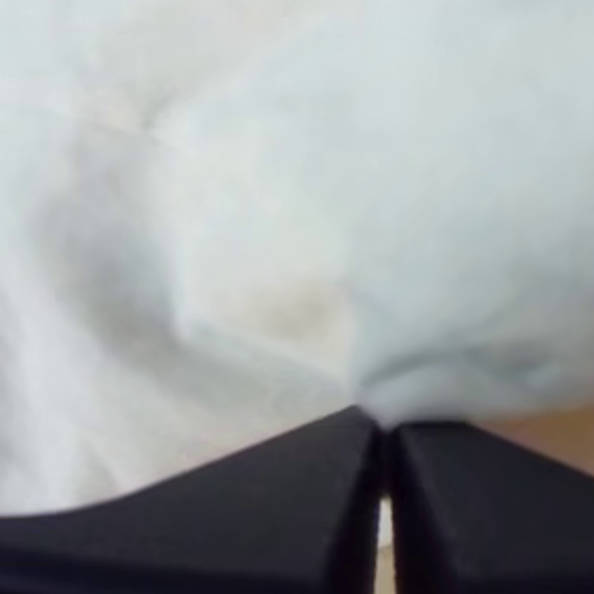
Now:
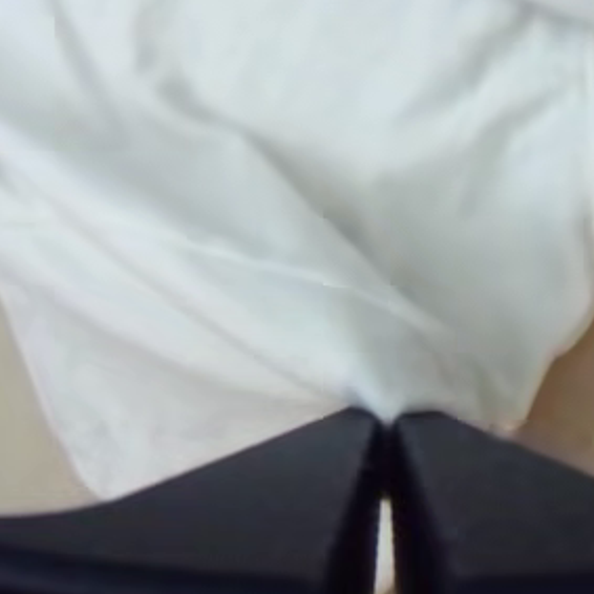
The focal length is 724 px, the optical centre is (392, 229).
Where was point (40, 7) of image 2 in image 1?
out of view
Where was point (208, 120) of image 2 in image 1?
out of view
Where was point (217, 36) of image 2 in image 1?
out of view
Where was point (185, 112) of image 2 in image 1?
out of view
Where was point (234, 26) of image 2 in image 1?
out of view
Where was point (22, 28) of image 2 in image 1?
out of view
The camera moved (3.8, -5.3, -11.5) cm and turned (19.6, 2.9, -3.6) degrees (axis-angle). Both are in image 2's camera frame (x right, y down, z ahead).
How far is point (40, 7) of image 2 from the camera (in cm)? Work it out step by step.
In image 1: out of view, so can't triangulate
Estimated depth: about 25.3 cm
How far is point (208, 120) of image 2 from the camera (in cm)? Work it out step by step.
In image 1: out of view, so can't triangulate
Estimated depth: about 21.7 cm
